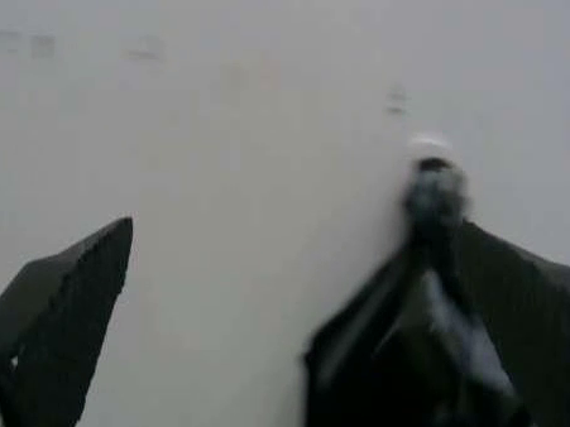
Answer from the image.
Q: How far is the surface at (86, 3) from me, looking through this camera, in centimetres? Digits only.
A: 38.5
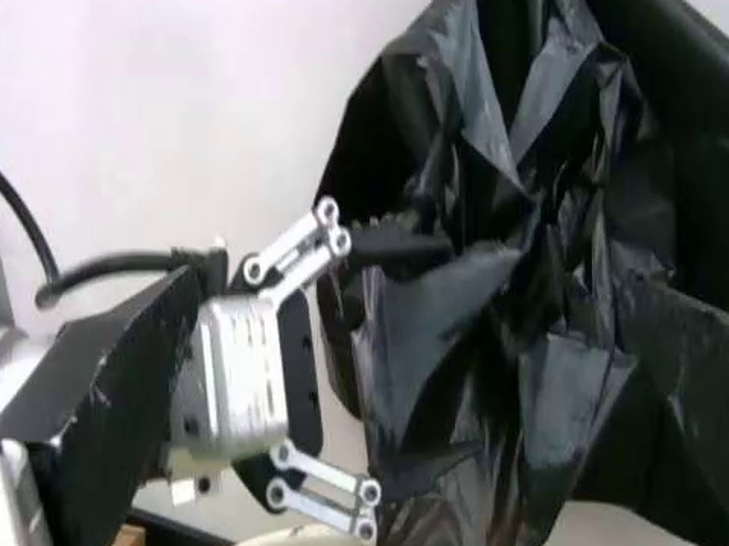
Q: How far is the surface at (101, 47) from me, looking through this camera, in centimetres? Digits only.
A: 56.3
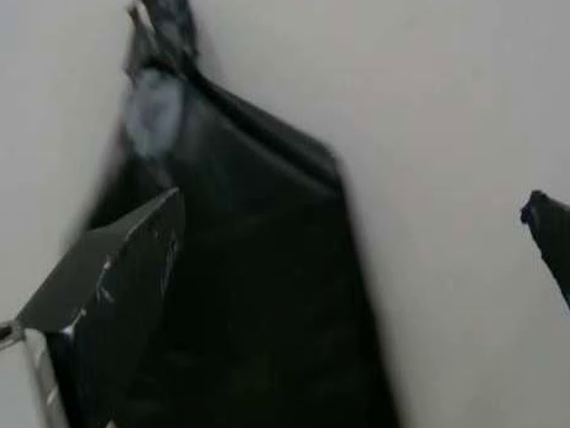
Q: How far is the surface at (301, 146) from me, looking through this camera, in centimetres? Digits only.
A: 37.6
